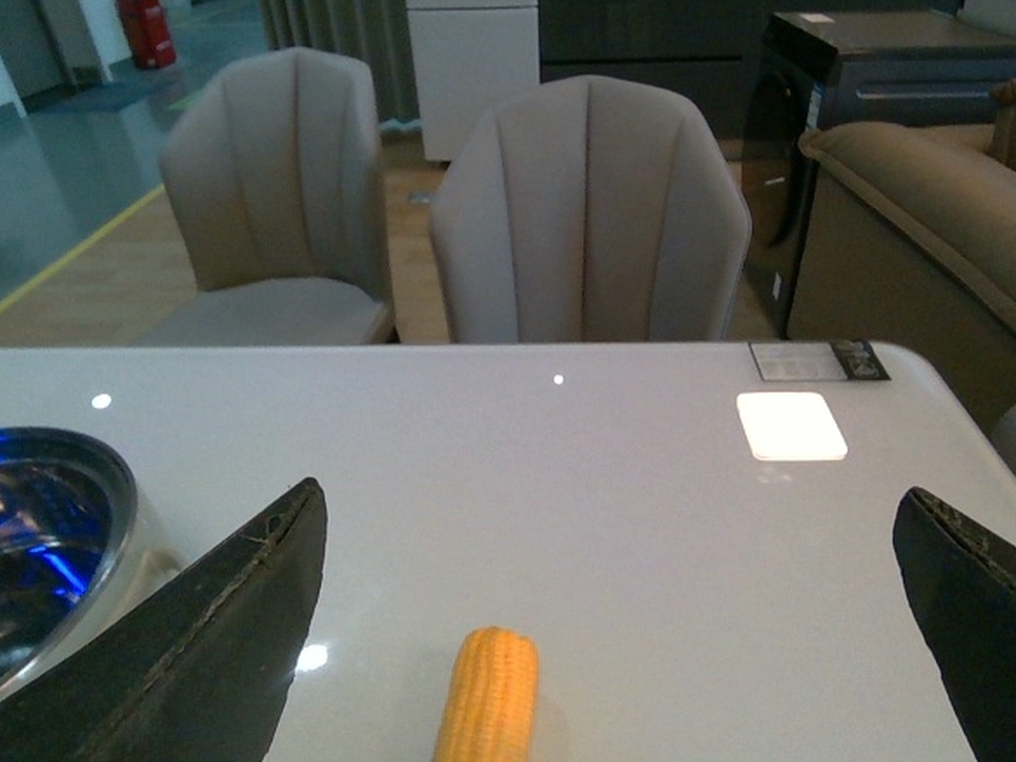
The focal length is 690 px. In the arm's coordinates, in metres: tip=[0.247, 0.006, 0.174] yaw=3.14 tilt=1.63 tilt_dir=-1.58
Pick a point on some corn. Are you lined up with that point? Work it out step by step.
Corn: at (487, 693)
Going straight down, the gripper lands: below the image
Offset right in the image ≈ -0.052 m
Offset up in the image ≈ 0.173 m
Image right, in the arm's axes = (cos(yaw), sin(yaw)) = (cos(3.14), sin(3.14)) = (-1.000, 0.002)
Image up, in the arm's axes = (-sin(yaw), cos(yaw)) = (-0.002, -1.000)
Move = offset right · image right + offset up · image up = -0.052 · (-1.000, 0.002) + 0.173 · (-0.002, -1.000) = (0.052, -0.173) m
Goal = tip + move = (0.247, 0.006) + (0.052, -0.173) = (0.299, -0.167) m
Distance to move = √(0.052² + (-0.173)²) = 0.181 m
Lined up (within 0.02 m)? 0.181 ≥ 0.02, so no
